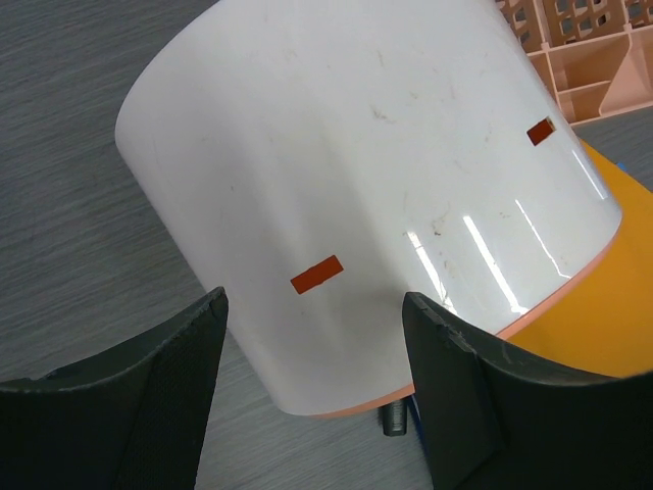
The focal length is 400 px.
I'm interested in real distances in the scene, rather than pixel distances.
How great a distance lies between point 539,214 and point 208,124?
0.13 metres

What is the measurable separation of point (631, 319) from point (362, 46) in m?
0.40

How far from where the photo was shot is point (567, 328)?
1.279 ft

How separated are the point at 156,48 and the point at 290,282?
0.33 meters

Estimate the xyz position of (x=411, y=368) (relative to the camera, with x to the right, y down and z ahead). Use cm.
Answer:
(2.9, 4.1, 13.6)

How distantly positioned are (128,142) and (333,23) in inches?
4.01

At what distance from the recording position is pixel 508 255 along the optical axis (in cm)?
15.2

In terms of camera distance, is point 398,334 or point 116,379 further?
point 398,334

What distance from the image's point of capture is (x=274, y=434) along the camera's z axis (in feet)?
1.30

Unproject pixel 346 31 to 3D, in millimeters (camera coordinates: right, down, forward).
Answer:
(7, -80, 147)

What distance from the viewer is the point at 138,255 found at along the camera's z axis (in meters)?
0.38

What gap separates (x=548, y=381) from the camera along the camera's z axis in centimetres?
6.4

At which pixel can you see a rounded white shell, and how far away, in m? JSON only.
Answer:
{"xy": [357, 153], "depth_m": 0.148}

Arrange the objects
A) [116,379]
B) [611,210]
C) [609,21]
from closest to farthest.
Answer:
[116,379] → [611,210] → [609,21]

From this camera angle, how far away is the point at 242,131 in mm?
151

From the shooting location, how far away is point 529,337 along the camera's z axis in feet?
1.27

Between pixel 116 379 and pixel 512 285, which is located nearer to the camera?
pixel 116 379

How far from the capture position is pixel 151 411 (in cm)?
8.0
